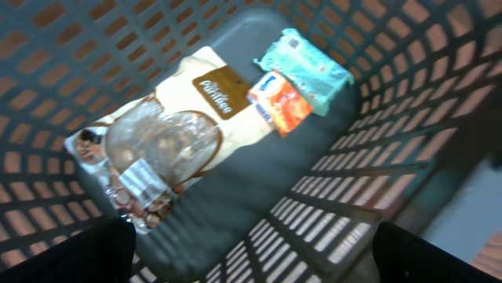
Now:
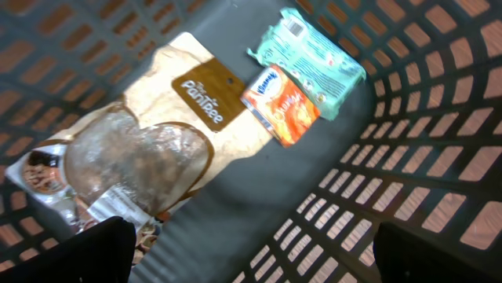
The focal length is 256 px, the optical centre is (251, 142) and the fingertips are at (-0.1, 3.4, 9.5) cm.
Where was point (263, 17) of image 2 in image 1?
[268, 35]
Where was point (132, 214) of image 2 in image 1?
[154, 182]
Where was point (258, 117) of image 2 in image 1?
[261, 111]
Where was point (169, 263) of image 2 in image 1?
[181, 232]
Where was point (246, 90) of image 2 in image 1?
[251, 88]
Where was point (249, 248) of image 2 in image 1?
[250, 221]
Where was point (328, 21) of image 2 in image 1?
[320, 37]
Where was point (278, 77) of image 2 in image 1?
[278, 78]
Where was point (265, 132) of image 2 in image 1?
[266, 124]
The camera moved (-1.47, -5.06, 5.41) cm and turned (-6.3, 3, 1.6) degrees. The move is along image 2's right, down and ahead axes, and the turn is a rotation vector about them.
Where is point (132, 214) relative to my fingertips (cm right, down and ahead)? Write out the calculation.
Same point in image 1: (154, 182)
Lens distortion: small
Without the rotation = (154, 182) rotated by (6.3, -3, -1.6) degrees = (140, 157)
Shift in y = 157 - 214 = -57 px
Pixels from centre = 157 - 142 = 15 px
Depth = (focal length * move down - pixels from centre * move ahead) / shift = (256 * (-5.06) - 15 * 5.41) / (-57) = (-1295.36 - 81.15) / (-57) = -1376.51 / (-57) = 24.1 cm
Right of the camera ~ -11.4 cm
Down from the camera ~ 6.9 cm
Offset = (right, down, depth) - fingertips = (-11.4, 6.9, 24.1) - (-0.1, 3.4, 9.5) = (-11.3, 3.5, 14.6) cm
Would the fingertips close on that exact spot? no
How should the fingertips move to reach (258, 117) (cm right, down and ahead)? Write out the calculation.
Same point in image 1: (261, 111)
Lens distortion: small
Without the rotation = (261, 111) rotated by (6.3, -3, -1.6) degrees = (246, 82)
Shift in y = 82 - 117 = -35 px
Pixels from centre = 82 - 142 = -60 px
Depth = (focal length * move down - pixels from centre * move ahead) / shift = (256 * (-5.06) - (-60) * 5.41) / (-35) = (-1295.36 - (-324.6)) / (-35) = -970.76 / (-35) = 27.7 cm
Right of the camera = (x - centre x) * depth / focal length = (258 - 251) * 27.7 / 256 = 0.8 cm
Down from the camera = (y - centre y) * depth / focal length = (117 - 142) * 27.7 / 256 = -2.7 cm
Offset = (right, down, depth) - fingertips = (0.8, -2.7, 27.7) - (-0.1, 3.4, 9.5) = (0.9, -6.1, 18.2) cm
Would the fingertips close on that exact spot? no
